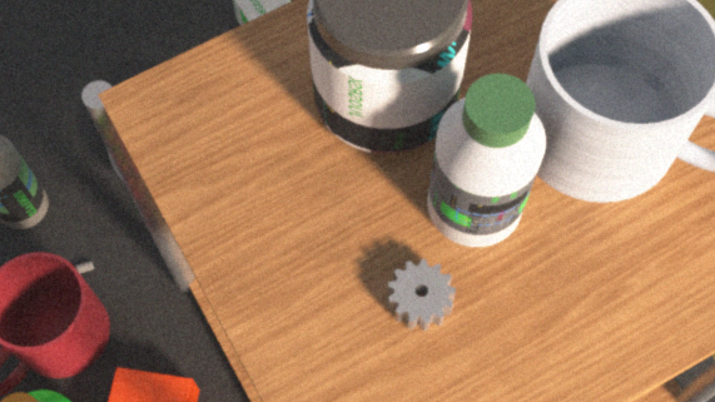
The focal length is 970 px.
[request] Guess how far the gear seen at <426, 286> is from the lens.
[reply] 18.9 inches
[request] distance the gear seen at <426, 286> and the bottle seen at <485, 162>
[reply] 3.1 inches
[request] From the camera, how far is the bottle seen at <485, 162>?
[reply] 17.1 inches
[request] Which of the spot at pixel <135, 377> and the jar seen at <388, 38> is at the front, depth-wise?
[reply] the jar seen at <388, 38>
